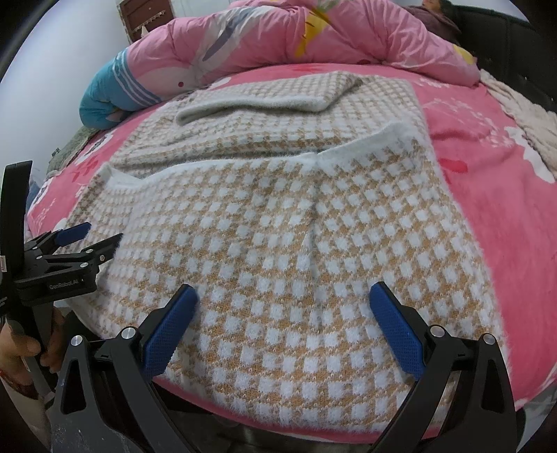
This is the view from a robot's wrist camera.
Question: Estimate depth: the spot at (x=454, y=226). (Unit: cm)
Answer: 9.3 cm

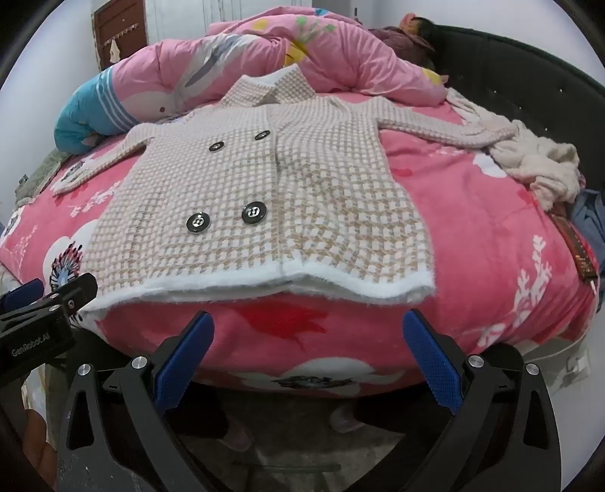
Question: Estimate depth: the spot at (x=301, y=75). (Unit: cm)
Answer: 43.0 cm

